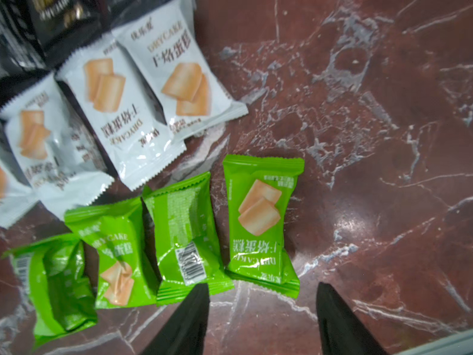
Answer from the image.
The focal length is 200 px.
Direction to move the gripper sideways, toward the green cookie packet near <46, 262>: left.
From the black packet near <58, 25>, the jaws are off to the right as seen in the photo.
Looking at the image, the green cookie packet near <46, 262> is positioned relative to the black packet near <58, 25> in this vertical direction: down.
